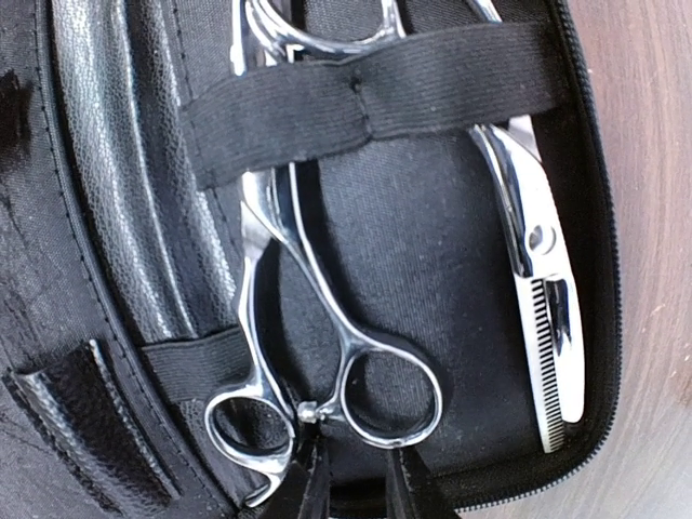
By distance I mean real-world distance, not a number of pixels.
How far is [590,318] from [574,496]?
0.101 metres

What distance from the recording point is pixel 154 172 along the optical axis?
70 mm

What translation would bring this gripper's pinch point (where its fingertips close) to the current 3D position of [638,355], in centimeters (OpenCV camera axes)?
(9.4, -2.2, 0.1)

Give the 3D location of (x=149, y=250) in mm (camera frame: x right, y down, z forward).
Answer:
(-45, -2, 73)

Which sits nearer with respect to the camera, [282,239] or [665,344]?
[282,239]

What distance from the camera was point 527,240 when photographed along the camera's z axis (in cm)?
7.0

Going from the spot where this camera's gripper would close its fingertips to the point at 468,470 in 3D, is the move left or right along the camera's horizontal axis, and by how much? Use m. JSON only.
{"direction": "right", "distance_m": 0.032}

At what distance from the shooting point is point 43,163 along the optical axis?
63 mm

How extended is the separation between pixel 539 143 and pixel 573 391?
63 mm

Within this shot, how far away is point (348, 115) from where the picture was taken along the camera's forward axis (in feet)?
0.216

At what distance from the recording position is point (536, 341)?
7.7 centimetres

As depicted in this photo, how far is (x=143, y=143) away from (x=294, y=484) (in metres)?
0.080

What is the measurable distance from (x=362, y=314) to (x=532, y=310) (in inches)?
1.50

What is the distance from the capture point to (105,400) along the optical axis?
2.96 inches

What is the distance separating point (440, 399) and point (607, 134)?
0.262 feet

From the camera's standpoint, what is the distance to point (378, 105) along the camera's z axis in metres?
0.065

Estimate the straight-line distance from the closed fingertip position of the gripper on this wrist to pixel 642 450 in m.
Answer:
0.127

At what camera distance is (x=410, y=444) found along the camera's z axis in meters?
0.083

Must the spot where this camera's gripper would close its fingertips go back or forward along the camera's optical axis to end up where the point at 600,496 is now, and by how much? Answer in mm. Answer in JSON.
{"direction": "forward", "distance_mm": 23}

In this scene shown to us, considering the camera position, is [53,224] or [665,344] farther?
[665,344]

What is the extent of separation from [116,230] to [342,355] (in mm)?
58

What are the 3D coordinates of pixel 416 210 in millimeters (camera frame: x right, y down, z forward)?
(13, -9, 72)

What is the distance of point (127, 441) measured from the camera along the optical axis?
0.077 metres

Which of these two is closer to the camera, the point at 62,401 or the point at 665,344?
the point at 62,401

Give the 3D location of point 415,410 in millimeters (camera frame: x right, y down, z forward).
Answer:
(16, 38, 85)
